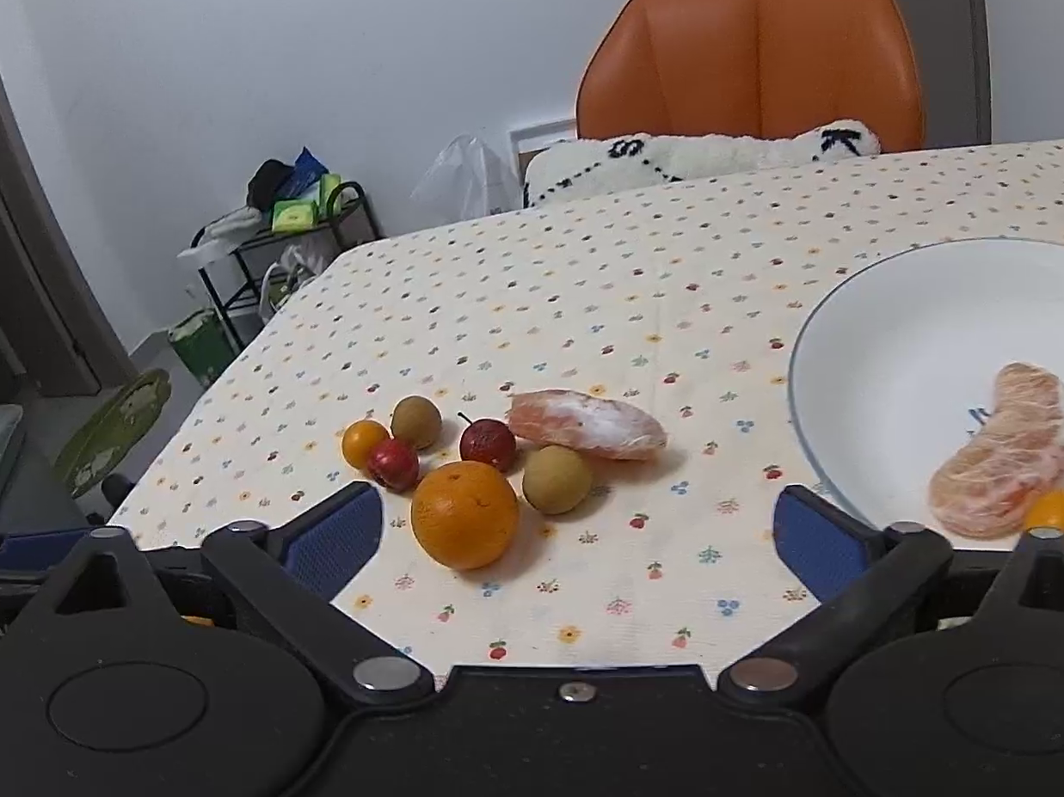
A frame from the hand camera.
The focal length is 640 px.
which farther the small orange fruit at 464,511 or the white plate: the white plate
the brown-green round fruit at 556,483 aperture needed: 2.7 cm
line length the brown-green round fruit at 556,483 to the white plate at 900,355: 15.8 cm
